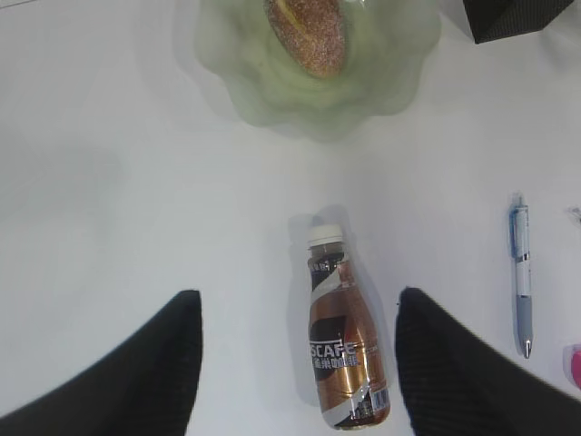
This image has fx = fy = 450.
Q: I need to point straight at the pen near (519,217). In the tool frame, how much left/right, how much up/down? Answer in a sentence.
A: To center the pen near (519,217) on the tool axis, the gripper moves 21.0 cm right and 9.1 cm down.
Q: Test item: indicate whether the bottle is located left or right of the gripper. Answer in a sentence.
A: From the hand's current position, the bottle is to the right.
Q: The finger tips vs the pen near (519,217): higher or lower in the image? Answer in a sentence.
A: In the image, the finger tips appear lower than the pen near (519,217).
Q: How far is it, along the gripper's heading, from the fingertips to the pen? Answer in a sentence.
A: To be level with the pen, the gripper must still advance 28.8 cm.
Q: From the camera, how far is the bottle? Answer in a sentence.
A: The camera is separated from the bottle by 35.6 cm.
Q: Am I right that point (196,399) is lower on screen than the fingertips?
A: Yes.
